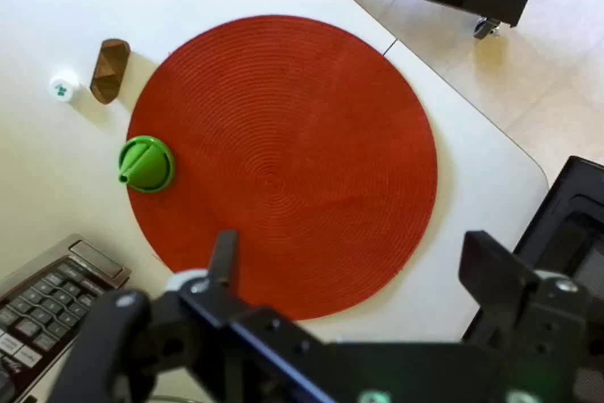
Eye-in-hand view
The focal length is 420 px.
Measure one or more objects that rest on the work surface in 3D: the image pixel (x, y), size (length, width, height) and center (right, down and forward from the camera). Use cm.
- brown wooden block: [110, 68], [7.1, 2.6, 2.4], [-21.4, -14.8, 45.6] cm
- white bottle cap: [63, 86], [3.0, 3.0, 1.7], [-27.4, -13.4, 46.8] cm

